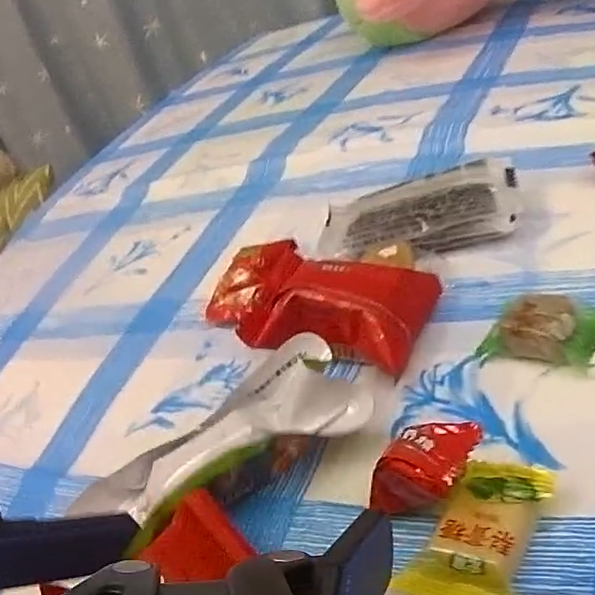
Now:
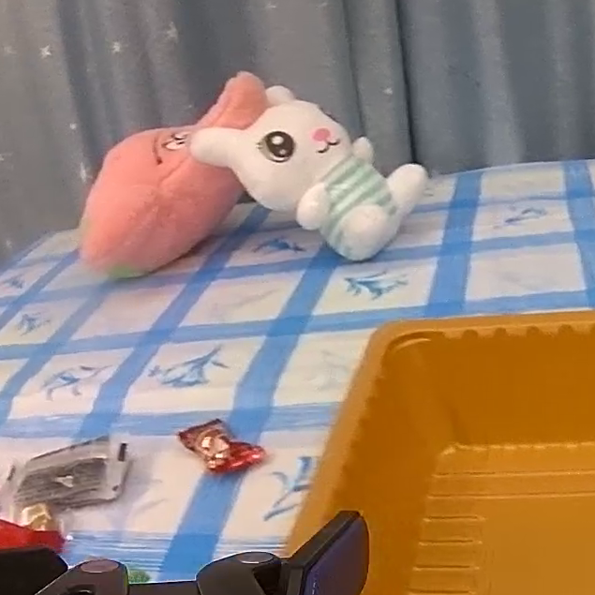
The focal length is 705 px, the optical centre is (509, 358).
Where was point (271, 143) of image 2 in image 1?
out of view
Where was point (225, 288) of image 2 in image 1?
[542, 42]
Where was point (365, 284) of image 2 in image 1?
out of view
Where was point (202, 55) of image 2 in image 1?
out of view
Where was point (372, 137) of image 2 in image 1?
out of view
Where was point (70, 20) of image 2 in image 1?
out of view
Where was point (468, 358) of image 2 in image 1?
out of view
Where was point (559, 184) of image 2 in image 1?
out of view
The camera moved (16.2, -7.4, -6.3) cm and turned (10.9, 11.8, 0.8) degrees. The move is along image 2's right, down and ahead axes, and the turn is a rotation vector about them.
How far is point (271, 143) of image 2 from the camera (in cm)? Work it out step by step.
In image 1: out of view, so can't triangulate
Depth ≈ 51.8 cm
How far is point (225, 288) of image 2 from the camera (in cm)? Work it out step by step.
In image 1: (542, 42)
Lens distortion: too large to triangulate
Depth ≈ 56.5 cm
